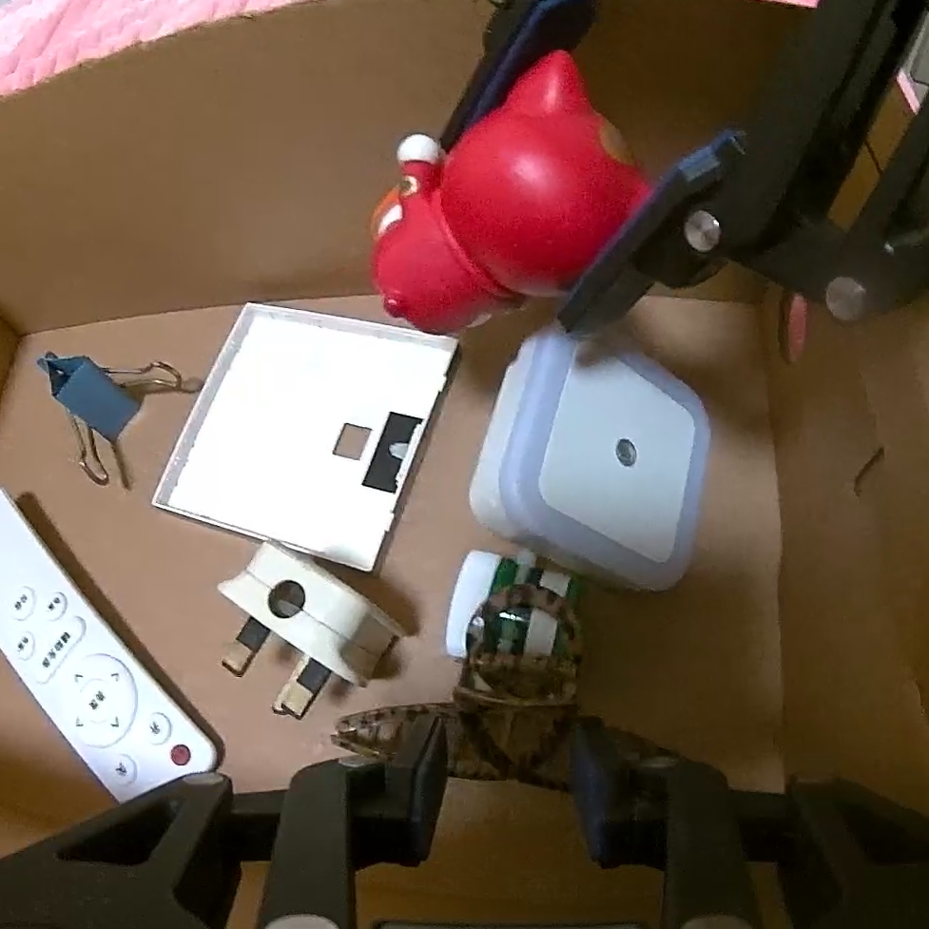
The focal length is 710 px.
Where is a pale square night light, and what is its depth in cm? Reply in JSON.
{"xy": [595, 469], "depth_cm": 18.0}
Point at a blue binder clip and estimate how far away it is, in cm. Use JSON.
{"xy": [90, 394], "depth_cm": 22.1}
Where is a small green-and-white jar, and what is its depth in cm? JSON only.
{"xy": [538, 634], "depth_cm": 18.5}
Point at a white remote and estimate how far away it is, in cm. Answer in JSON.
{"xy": [72, 648], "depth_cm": 20.6}
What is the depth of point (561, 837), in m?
0.19
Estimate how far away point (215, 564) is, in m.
0.23
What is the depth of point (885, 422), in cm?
13.3
